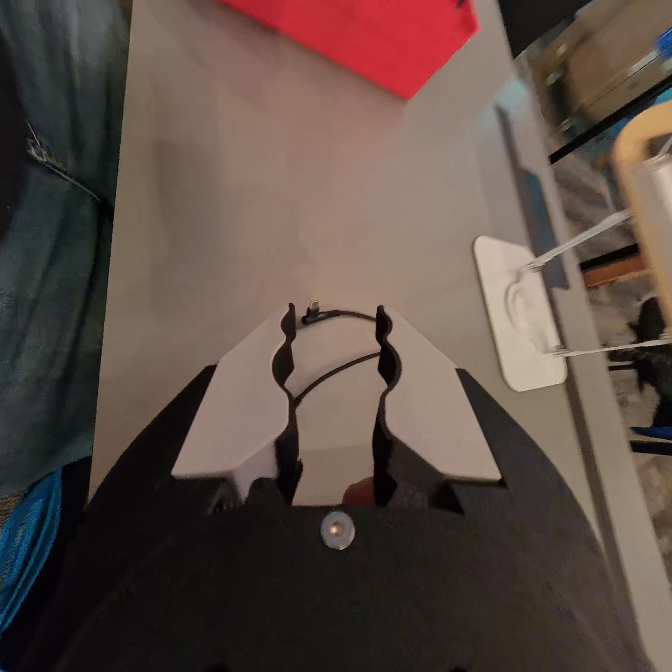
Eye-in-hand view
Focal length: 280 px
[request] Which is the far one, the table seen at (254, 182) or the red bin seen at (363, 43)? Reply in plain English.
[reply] The red bin sits farther back.
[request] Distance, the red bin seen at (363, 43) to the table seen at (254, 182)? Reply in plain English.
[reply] Straight line: 237 mm.
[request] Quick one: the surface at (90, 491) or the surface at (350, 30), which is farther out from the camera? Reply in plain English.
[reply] The surface at (350, 30) is deeper.
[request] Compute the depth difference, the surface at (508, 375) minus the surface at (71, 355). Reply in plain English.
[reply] 166 mm farther.
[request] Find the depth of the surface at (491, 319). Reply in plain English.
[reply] Estimated at 382 mm.
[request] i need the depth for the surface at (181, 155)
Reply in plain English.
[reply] 227 mm, roughly.
